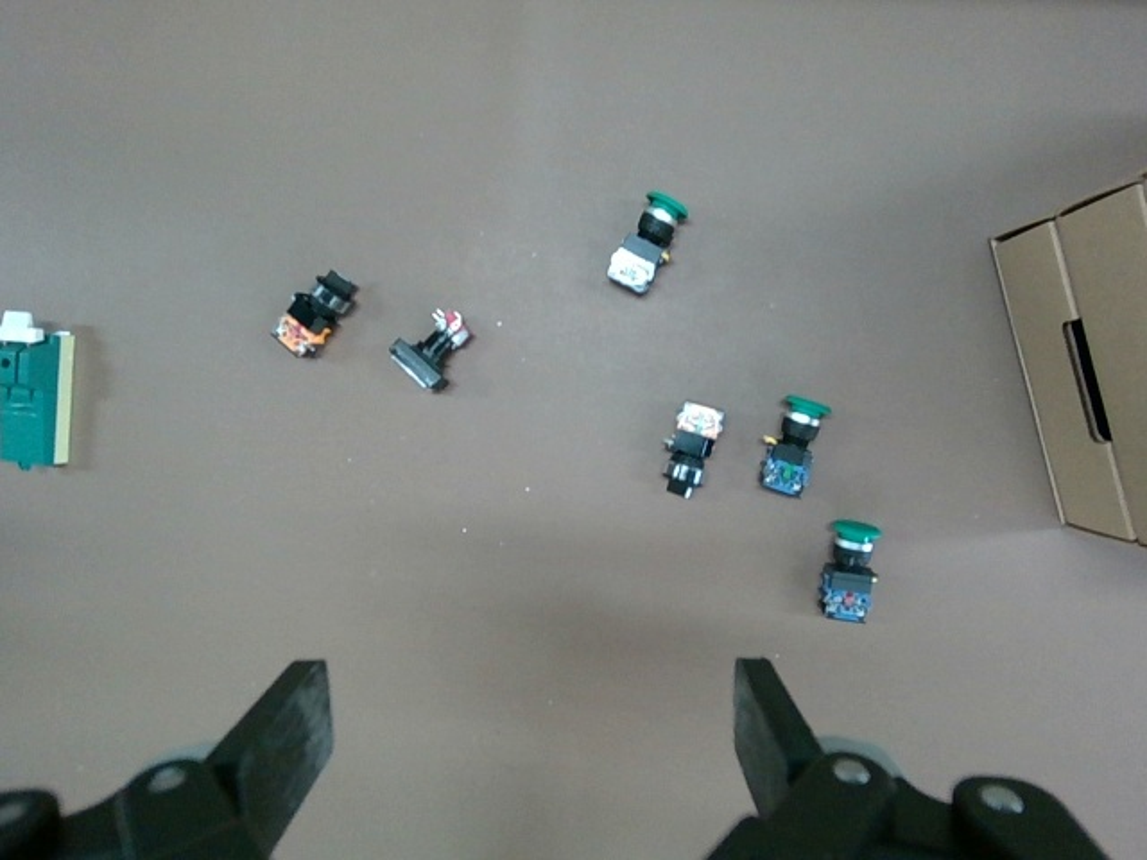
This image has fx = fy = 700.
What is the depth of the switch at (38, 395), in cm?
62.9
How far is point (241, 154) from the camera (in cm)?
61.6
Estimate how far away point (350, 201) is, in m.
0.61
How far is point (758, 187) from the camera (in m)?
0.57
